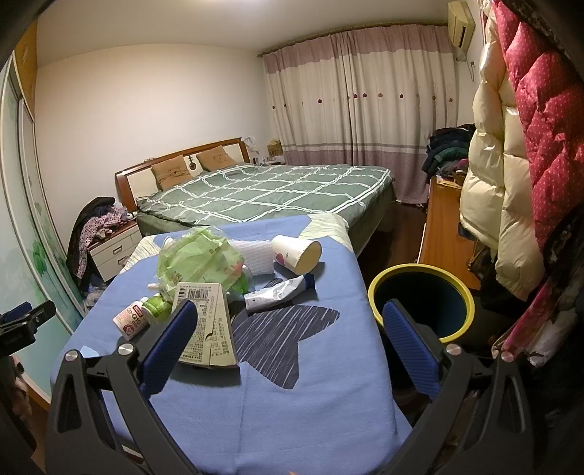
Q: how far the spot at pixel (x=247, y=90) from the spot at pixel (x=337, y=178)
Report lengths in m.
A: The distance is about 2.427 meters.
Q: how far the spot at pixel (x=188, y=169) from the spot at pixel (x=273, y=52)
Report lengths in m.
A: The distance is about 2.468 meters.
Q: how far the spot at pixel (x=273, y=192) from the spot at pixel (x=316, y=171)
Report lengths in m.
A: The distance is about 0.714 meters.
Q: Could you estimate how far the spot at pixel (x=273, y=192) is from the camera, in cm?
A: 169.6 centimeters, roughly.
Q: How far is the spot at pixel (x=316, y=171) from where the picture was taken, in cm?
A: About 219.4 centimeters from the camera.
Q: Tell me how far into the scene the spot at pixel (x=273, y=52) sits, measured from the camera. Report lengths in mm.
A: 2766 millimeters or so.
